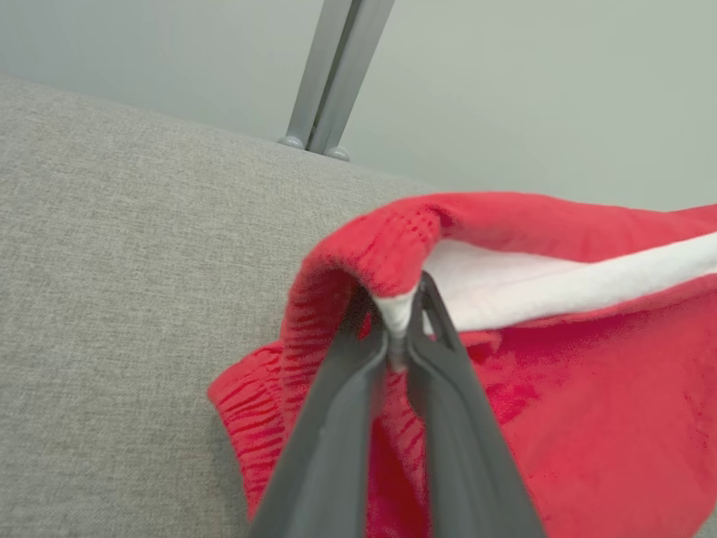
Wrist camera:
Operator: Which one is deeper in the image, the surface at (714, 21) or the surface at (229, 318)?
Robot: surface at (714, 21)
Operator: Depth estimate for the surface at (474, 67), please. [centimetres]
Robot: 60
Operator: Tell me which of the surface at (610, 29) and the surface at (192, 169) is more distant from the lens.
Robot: surface at (610, 29)
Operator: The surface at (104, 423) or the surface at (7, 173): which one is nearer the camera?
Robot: surface at (104, 423)
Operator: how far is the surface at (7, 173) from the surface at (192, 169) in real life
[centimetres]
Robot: 9
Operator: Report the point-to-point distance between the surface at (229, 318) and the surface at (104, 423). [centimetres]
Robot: 6
